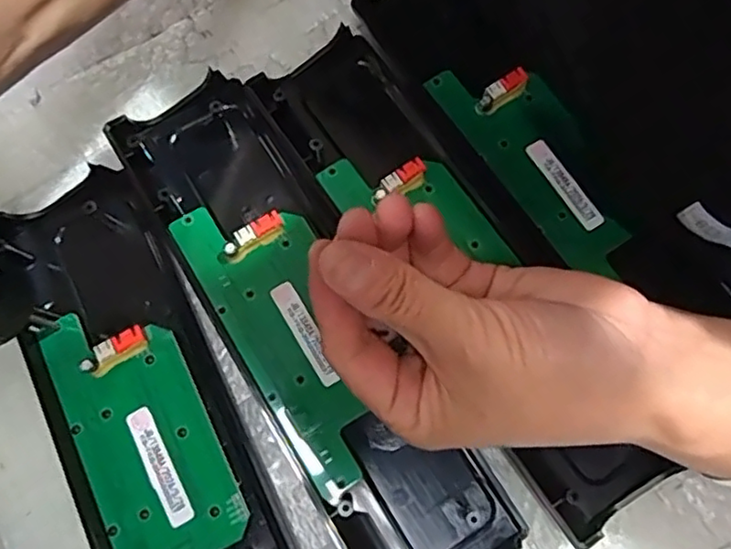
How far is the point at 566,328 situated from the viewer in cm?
18.4

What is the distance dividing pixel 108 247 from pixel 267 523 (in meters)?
0.144

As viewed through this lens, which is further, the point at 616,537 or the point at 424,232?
the point at 616,537

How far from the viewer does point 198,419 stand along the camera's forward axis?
25.7cm

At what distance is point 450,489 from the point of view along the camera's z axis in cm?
26.1

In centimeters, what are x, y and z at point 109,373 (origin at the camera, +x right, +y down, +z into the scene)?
(-10.8, 4.2, 26.2)

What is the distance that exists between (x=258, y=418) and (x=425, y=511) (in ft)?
0.266

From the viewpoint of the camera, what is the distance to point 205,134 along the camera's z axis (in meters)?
0.303

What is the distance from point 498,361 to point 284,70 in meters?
0.205

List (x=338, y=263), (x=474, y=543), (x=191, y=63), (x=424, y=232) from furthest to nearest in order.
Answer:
(x=191, y=63)
(x=474, y=543)
(x=424, y=232)
(x=338, y=263)

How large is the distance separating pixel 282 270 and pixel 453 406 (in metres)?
0.113

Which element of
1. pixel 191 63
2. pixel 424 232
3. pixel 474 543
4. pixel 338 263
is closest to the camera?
pixel 338 263

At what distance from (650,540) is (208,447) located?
187mm

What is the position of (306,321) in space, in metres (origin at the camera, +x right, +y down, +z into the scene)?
(-0.026, 0.021, 0.271)

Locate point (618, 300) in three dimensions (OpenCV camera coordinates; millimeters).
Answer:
(83, 9, 203)

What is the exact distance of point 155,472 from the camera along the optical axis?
25.2 cm

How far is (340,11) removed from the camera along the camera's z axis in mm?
328

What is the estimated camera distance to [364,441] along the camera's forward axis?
0.265 metres

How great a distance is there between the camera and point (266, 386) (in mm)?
264

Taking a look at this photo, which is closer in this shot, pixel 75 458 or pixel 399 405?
pixel 399 405

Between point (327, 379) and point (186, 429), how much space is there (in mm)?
61

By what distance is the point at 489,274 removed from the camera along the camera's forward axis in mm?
229

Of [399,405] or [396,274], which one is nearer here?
[396,274]
